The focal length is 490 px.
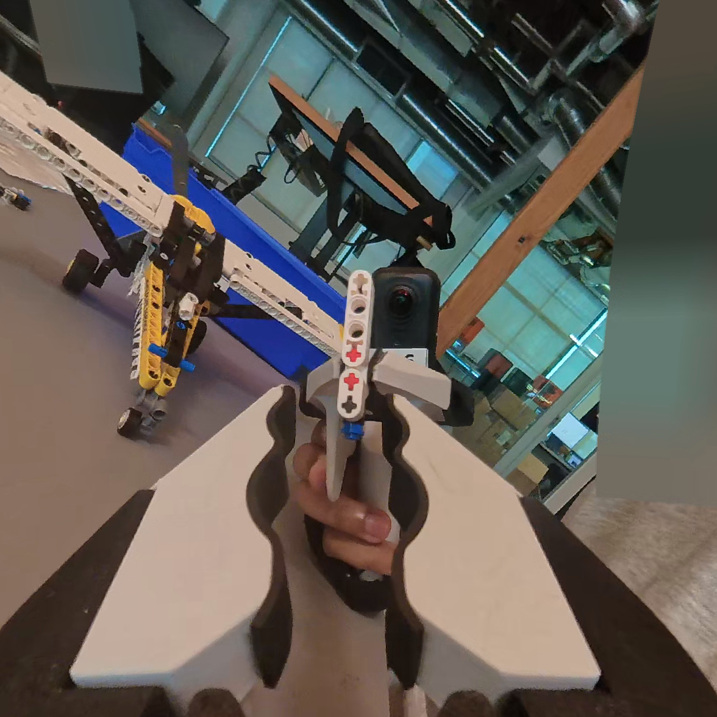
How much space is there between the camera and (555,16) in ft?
13.068

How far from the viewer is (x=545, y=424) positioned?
4159 millimetres

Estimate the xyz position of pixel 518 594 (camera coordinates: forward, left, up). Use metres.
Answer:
(0.069, -0.024, -0.036)

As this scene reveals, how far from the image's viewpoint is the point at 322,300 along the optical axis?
540 mm

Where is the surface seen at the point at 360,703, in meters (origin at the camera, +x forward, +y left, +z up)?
(0.192, -0.001, -0.153)

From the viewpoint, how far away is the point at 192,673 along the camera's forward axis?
0.057 meters

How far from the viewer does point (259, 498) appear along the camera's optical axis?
0.091 m

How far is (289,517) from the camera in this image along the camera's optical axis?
290 millimetres

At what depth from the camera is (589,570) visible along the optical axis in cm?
7.4

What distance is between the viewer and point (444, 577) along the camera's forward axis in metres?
0.072

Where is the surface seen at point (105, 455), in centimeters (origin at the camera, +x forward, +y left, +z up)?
(22.8, 12.1, -4.9)

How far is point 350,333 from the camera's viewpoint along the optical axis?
0.535ft

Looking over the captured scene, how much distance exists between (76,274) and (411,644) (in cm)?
37.2
